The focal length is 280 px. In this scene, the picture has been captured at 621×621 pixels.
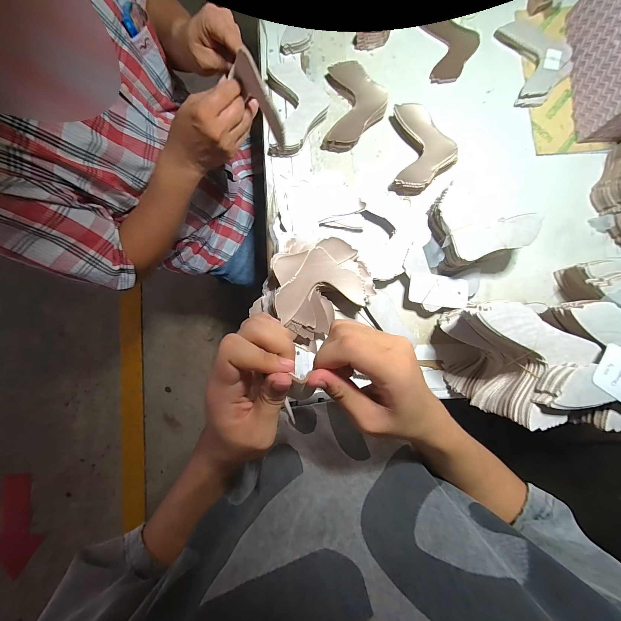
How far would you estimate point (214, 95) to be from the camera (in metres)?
0.37

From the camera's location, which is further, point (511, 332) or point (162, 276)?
point (162, 276)

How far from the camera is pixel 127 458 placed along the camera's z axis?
139.6 centimetres

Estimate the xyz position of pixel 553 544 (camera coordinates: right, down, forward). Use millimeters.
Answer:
(223, 215, 258)

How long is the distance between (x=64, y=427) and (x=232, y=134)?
1694 mm

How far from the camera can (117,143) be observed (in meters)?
0.43

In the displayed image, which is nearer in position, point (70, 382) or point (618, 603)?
point (618, 603)

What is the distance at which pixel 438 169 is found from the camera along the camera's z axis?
0.50 meters

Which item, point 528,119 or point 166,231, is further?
point 528,119

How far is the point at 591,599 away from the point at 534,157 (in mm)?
634

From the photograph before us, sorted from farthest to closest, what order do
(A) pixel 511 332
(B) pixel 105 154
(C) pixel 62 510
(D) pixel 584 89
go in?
(C) pixel 62 510 → (D) pixel 584 89 → (B) pixel 105 154 → (A) pixel 511 332

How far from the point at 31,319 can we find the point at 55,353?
0.659 feet

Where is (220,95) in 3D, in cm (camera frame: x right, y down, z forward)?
(-12.0, -28.7, 37.5)

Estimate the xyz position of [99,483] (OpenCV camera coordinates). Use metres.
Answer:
(-1.054, 0.864, 1.405)

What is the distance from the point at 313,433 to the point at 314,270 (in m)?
0.24

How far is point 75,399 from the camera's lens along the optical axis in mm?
1413

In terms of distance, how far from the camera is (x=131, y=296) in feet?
4.67

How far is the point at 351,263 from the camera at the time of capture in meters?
0.46

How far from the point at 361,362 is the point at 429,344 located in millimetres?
364

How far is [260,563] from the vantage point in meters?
0.19

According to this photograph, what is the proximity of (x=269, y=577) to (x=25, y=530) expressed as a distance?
2.06 metres

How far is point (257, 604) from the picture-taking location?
173mm

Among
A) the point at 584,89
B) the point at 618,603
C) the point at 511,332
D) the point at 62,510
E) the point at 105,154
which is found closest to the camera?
the point at 618,603
